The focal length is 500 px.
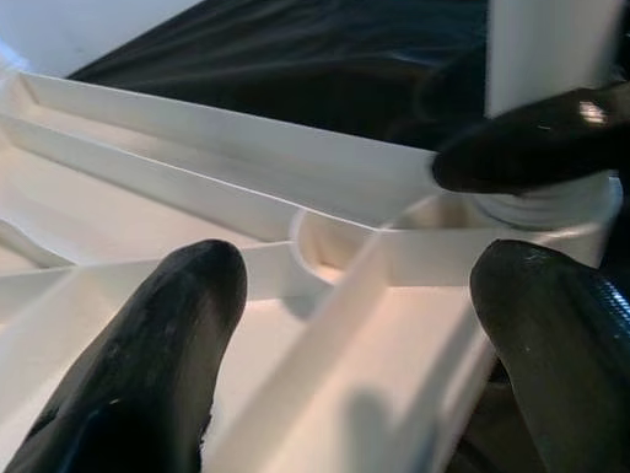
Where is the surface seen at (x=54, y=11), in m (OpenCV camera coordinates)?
(-0.271, -0.234, 0.508)

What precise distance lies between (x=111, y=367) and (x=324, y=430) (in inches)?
4.18

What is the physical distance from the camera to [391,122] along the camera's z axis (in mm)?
302

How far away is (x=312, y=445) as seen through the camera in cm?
15.2

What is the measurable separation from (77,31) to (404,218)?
1.632 feet

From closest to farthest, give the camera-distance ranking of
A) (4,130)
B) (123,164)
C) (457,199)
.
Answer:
(457,199) → (123,164) → (4,130)

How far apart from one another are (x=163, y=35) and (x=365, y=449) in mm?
518

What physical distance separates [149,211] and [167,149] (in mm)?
68

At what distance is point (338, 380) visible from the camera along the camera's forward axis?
164 millimetres

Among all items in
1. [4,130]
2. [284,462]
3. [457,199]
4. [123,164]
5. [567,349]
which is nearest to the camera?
[567,349]

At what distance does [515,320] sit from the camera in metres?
0.087

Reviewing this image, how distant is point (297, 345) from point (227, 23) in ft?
1.496

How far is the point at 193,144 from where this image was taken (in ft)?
1.018

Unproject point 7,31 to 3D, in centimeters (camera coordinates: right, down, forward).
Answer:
(-29.8, -19.9, 47.6)

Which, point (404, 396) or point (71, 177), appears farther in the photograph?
point (71, 177)

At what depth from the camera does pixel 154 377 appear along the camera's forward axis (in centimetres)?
6.2

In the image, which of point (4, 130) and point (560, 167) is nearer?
point (560, 167)

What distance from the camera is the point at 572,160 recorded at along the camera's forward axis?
0.156 metres

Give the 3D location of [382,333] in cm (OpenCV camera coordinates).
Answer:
(2.3, 3.3, 17.2)

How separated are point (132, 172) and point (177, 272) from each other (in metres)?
0.218

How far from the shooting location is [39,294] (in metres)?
0.212

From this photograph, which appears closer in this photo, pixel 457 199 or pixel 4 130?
pixel 457 199

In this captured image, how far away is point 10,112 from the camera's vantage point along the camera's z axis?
400mm
